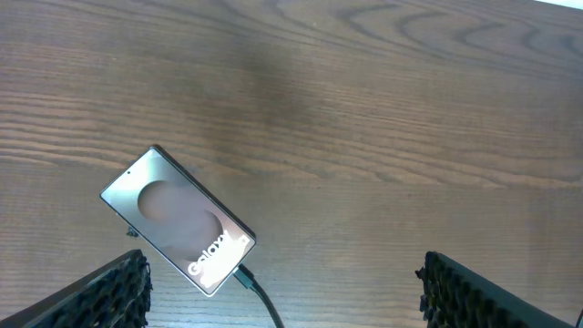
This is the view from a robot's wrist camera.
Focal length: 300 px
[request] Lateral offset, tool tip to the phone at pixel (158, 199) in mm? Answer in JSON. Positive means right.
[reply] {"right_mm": -150}
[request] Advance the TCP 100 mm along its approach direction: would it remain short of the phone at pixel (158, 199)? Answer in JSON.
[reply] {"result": true}
